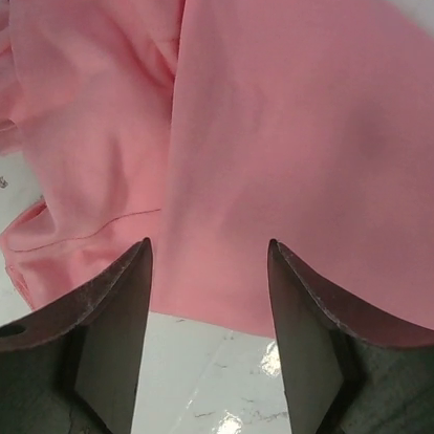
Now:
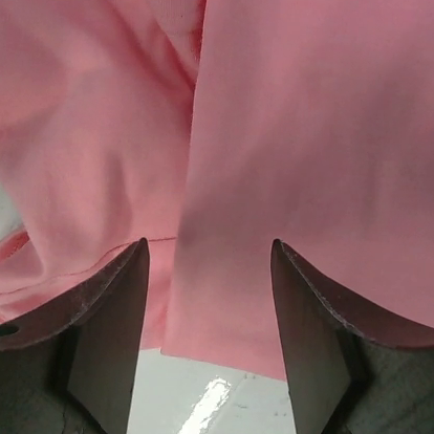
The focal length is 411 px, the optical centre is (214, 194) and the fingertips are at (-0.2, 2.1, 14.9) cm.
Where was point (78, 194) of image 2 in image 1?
[85, 168]
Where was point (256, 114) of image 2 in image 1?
[222, 103]
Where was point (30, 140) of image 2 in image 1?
[50, 126]
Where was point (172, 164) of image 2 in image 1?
[160, 145]
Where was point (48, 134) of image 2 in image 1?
[64, 121]
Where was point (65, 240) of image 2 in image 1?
[74, 205]
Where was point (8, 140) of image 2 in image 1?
[33, 127]
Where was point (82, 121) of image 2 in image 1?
[90, 111]
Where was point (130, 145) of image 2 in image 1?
[127, 130]
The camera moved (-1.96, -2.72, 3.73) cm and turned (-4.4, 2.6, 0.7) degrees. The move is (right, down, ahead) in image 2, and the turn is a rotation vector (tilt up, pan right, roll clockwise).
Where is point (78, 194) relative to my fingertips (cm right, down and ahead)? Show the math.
In image 1: (85, 168)
Lens distortion: small
With the camera's turn undone = (85, 168) rotated by (4.4, -2.6, -0.7) degrees = (63, 137)
Disparity in y = 137 - 194 = -57 px
Pixels from centre = 137 - 194 = -57 px
Depth = (focal length × move down - pixels from centre × move ahead) / disparity = (411 × (-2.72) - (-57) × 3.73) / (-57) = (-1117.92 - (-212.61)) / (-57) = -905.31 / (-57) = 15.9 cm
Right of the camera = (x - centre x) × depth / focal length = (78 - 214) × 15.9 / 411 = -5.3 cm
Down from the camera = (y - centre y) × depth / focal length = (194 - 194) × 15.9 / 411 = 0.0 cm
Offset = (right, down, depth) - fingertips = (-5.3, 0.0, 15.9) - (-0.2, 2.1, 14.9) = (-5.1, -2.1, 1.0) cm
Is that point where the fingertips would close? no
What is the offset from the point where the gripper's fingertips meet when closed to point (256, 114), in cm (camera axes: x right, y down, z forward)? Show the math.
In image 1: (222, 103)
Lens distortion: small
With the camera's turn undone = (222, 103) rotated by (4.4, -2.6, -0.7) degrees = (202, 69)
Disparity in x = 202 - 256 = -54 px
Pixels from centre = 202 - 214 = -12 px
Depth = (focal length × move right - pixels from centre × move ahead) / disparity = (411 × (-1.96) - (-12) × 3.73) / (-54) = (-805.56 - (-44.76)) / (-54) = -760.8 / (-54) = 14.1 cm
Right of the camera = (x - centre x) × depth / focal length = (256 - 214) × 14.1 / 411 = 1.4 cm
Down from the camera = (y - centre y) × depth / focal length = (114 - 194) × 14.1 / 411 = -2.7 cm
Offset = (right, down, depth) - fingertips = (1.4, -2.7, 14.1) - (-0.2, 2.1, 14.9) = (1.6, -4.8, -0.8) cm
Is that point where the fingertips would close? no
